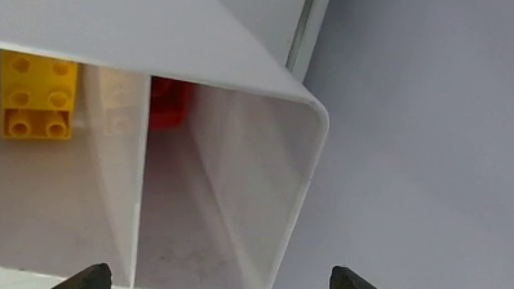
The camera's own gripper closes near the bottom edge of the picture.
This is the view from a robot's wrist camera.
lateral offset of the yellow lego at pixel <39, 97> from the gripper fingers? (Unit: mm) Roughly is fine.
Answer:
Roughly 84 mm to the left.
What is the distance between the camera and the yellow lego at pixel <39, 97>? (Unit: mm) Roughly is fine.
Answer:
That's 226 mm.
